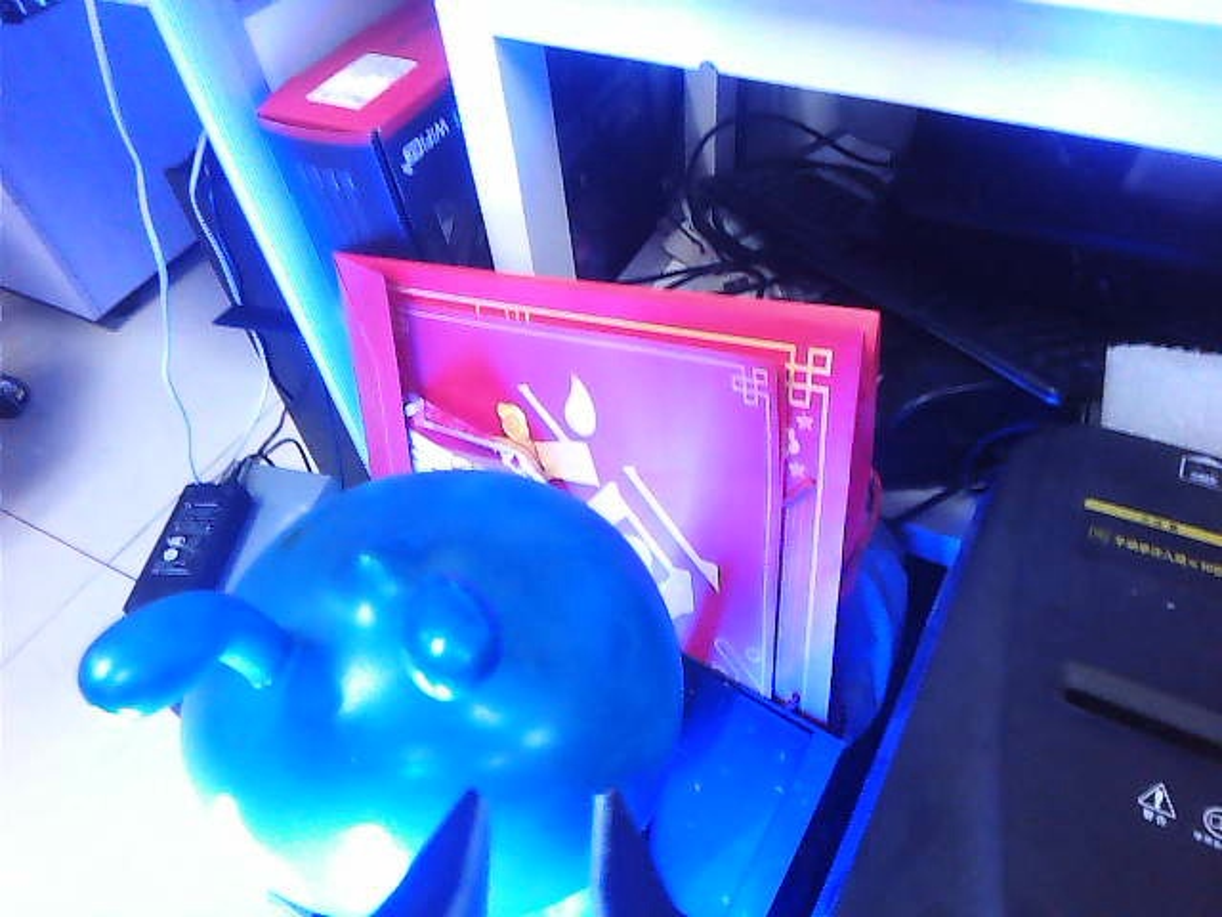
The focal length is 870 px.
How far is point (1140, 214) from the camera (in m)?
0.647
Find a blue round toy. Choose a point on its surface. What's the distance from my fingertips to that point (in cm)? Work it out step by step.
Where the fingertips would meet: at (540, 793), depth ≈ 9.6 cm
Blue round toy: at (447, 635), depth ≈ 23.7 cm
Ahead = object depth − fingertip depth = 23.7 − 9.6 = 14.1 cm
Right of the fingertips ≈ -3.9 cm
Down from the fingertips ≈ 1.2 cm
Total distance = √(ahead² + right² + down²) = √(14.1² + (-3.9)² + 1.2²) = 14.7 cm
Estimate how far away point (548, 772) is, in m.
0.306
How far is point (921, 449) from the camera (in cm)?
68.2
